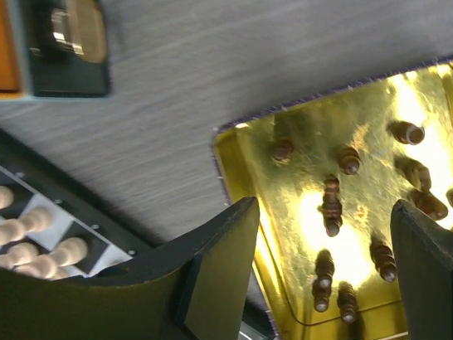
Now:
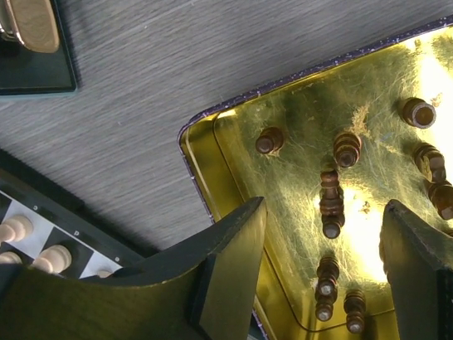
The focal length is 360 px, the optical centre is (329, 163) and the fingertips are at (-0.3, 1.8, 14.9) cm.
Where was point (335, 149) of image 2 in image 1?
[339, 160]
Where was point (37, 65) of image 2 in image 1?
[76, 71]
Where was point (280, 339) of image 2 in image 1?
[281, 330]
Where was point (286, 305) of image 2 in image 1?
[285, 300]
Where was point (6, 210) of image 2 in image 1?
[27, 202]
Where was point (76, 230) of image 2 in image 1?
[95, 223]
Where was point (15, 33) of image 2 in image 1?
[72, 45]
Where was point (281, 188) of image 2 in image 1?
[288, 193]
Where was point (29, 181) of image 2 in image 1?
[51, 176]
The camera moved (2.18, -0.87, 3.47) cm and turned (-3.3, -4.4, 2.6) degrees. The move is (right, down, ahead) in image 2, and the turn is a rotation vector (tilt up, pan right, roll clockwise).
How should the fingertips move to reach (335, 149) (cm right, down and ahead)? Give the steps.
In image 1: (339, 160)
Lens distortion: small
Corrected for the turn = (339, 160) rotated by (3.3, 4.4, -2.6) degrees = (366, 138)
Parallax in x = 366 - 335 = 31 px
Pixels from centre = 366 - 329 = 37 px
Depth = (focal length * move right - pixels from centre * move ahead) / parallax = (360 * 2.18 - 37 * 3.47) / 31 = (784.8 - 128.39) / 31 = 656.41 / 31 = 21.2 cm
Right of the camera = (x - centre x) * depth / focal length = (335 - 329) * 21.2 / 360 = 0.4 cm
Down from the camera = (y - centre y) * depth / focal length = (149 - 163) * 21.2 / 360 = -0.8 cm
Offset = (right, down, depth) - fingertips = (0.4, -0.8, 21.2) - (-0.3, 1.8, 14.9) = (0.7, -2.6, 6.3) cm
Is that point where the fingertips would close? no
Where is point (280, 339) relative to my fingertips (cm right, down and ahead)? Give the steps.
In image 1: (281, 330)
Lens distortion: small
Corrected for the turn = (281, 330) rotated by (3.3, 4.4, -2.6) degrees = (317, 306)
Parallax in x = 317 - 280 = 37 px
Pixels from centre = 317 - 329 = -12 px
Depth = (focal length * move right - pixels from centre * move ahead) / parallax = (360 * 2.18 - (-12) * 3.47) / 37 = (784.8 - (-41.64)) / 37 = 826.44 / 37 = 22.3 cm
Right of the camera = (x - centre x) * depth / focal length = (280 - 329) * 22.3 / 360 = -3.0 cm
Down from the camera = (y - centre y) * depth / focal length = (339 - 163) * 22.3 / 360 = 10.9 cm
Offset = (right, down, depth) - fingertips = (-3.0, 10.9, 22.3) - (-0.3, 1.8, 14.9) = (-2.7, 9.1, 7.4) cm
Is that point where the fingertips would close? no
